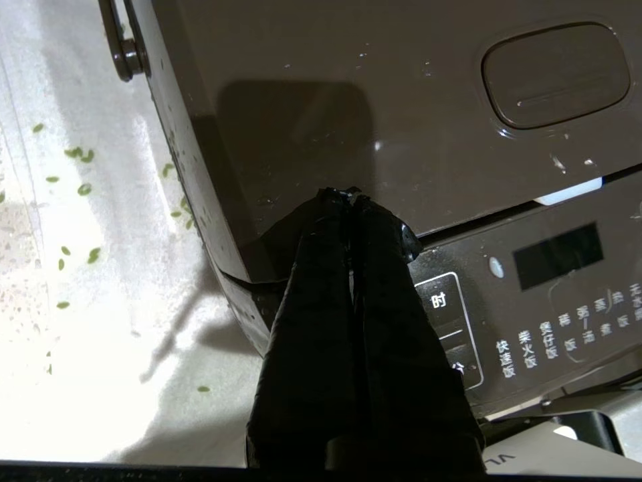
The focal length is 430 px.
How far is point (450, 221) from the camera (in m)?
0.14
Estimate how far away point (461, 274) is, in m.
0.15
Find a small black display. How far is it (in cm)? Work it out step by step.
Pixel: (558, 255)
Opposite edges: (551, 237), (565, 274)
Size in the image = √((565 − 551)² + (274 − 237)²) = 40 px
True size ≈ 1.5 cm
Depth = focal length × true size ÷ size in the image = 430 × 1.5 ÷ 40 = 16.1 cm
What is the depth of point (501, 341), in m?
0.15
